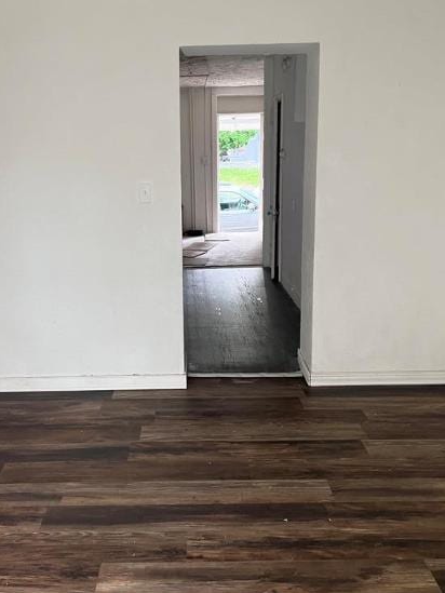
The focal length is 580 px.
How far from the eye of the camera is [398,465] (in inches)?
112

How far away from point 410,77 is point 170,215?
1602 mm

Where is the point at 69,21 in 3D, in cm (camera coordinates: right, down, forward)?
(-87, -157, 325)

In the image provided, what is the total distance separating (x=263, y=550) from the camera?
7.32 ft

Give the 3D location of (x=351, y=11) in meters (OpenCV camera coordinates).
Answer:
(0.72, -1.60, 3.30)

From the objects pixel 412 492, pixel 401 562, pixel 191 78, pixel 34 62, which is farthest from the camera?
pixel 191 78

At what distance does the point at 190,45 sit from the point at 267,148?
13.2 ft

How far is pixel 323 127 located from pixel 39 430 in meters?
2.40

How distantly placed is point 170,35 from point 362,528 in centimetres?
274

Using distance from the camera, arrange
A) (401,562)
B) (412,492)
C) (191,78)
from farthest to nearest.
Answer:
(191,78)
(412,492)
(401,562)

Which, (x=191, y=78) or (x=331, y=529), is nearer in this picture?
(x=331, y=529)

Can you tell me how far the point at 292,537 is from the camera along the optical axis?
231 centimetres

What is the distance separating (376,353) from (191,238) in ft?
24.1

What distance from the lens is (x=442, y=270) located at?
3.66m

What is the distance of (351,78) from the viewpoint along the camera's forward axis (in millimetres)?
3381

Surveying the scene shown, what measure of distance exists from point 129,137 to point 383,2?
162 centimetres

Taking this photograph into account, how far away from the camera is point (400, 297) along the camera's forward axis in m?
3.68

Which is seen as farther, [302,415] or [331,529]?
[302,415]

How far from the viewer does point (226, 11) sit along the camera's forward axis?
3268 millimetres

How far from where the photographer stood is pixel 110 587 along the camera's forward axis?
2.03 m

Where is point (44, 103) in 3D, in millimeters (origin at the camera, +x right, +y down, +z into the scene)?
(-1047, -1139, 3343)

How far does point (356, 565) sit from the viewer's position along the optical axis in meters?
2.16

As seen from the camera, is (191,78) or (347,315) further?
(191,78)
